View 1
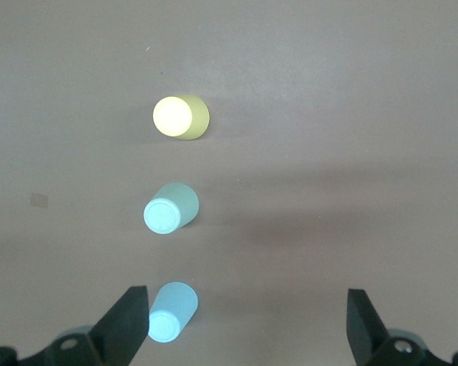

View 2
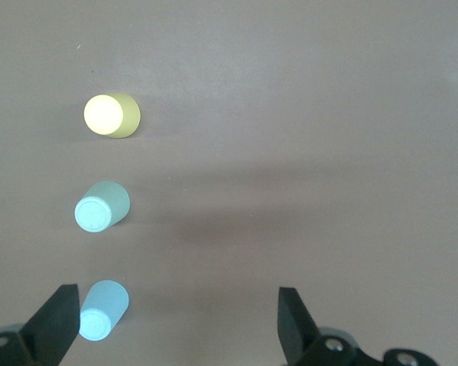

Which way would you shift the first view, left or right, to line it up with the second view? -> Left
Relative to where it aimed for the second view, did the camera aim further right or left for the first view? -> Left
